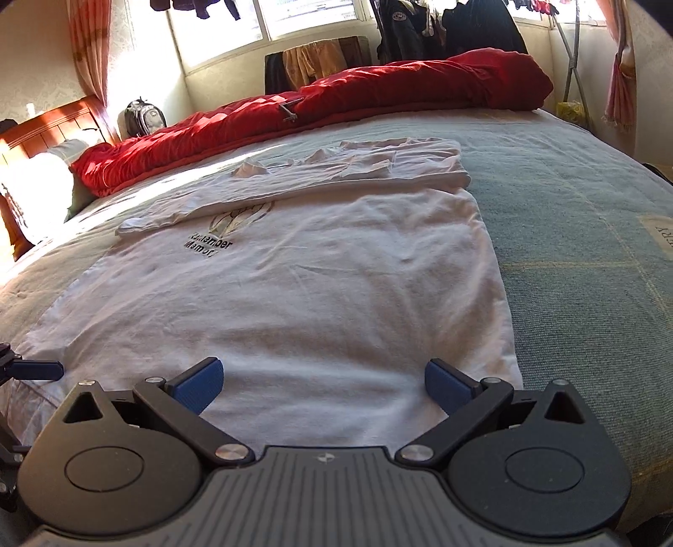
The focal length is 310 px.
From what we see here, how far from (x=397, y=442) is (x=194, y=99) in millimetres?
2986

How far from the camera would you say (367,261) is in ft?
0.68

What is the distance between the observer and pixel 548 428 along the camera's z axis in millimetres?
54

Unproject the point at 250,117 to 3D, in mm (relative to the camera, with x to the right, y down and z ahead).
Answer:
(-219, -501, 795)

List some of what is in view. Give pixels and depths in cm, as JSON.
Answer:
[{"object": "t-shirt", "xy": [316, 286], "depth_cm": 19.9}, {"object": "red duvet", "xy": [337, 101], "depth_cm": 72.4}, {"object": "bedspread", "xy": [589, 236], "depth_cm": 18.5}]

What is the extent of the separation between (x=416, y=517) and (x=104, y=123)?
79.39 inches

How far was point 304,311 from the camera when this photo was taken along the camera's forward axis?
0.604 feet

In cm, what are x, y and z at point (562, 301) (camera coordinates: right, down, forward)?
(14.0, 0.7, 14.7)

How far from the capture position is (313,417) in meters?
0.13

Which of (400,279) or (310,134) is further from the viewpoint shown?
(310,134)

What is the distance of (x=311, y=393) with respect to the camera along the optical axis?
0.472ft

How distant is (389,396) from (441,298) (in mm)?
67

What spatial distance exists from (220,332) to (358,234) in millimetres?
123

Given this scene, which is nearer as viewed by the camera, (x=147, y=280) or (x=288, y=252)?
(x=288, y=252)

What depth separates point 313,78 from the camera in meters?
1.54

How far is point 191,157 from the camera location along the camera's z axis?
0.86 metres

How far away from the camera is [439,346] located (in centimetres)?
15.0

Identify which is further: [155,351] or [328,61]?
[328,61]
